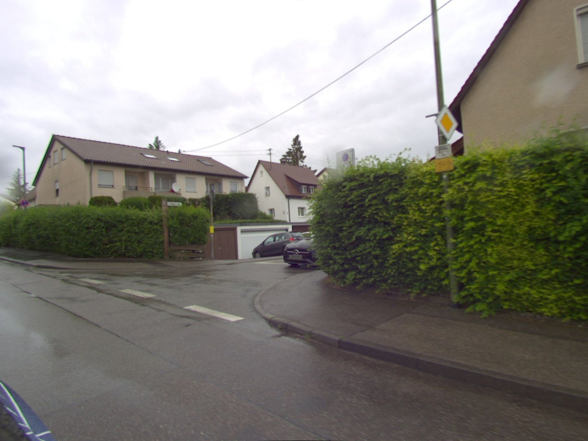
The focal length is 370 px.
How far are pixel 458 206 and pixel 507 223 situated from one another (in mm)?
789

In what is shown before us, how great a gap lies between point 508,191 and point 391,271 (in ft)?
7.66

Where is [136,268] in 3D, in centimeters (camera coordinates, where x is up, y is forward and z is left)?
(-181, 1430, 606)

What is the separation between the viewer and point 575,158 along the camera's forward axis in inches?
180

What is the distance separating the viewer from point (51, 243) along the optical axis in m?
19.1

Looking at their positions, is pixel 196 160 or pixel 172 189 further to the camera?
pixel 196 160

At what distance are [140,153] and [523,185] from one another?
1452 inches

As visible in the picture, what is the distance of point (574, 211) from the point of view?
4549 mm

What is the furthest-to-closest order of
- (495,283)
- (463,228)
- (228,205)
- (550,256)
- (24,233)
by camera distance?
1. (228,205)
2. (24,233)
3. (463,228)
4. (495,283)
5. (550,256)

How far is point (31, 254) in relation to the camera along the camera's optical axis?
20936 millimetres

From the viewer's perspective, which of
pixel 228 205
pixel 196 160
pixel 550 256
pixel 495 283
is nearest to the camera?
pixel 550 256

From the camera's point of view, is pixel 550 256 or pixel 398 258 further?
pixel 398 258

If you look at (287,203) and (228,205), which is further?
(287,203)

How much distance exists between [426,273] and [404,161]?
6.60 ft

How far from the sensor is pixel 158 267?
1626cm

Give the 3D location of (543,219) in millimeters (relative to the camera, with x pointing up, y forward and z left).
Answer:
(12, 4782, -3316)

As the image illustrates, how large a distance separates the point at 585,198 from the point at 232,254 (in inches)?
822

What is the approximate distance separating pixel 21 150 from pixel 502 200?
2656 cm

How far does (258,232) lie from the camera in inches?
1005

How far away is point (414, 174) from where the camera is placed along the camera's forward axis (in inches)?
248

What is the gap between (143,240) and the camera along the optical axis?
53.2ft

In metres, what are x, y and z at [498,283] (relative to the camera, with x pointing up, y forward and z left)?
(-0.88, 5.19, -2.94)

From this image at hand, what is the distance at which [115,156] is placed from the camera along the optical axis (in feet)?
105
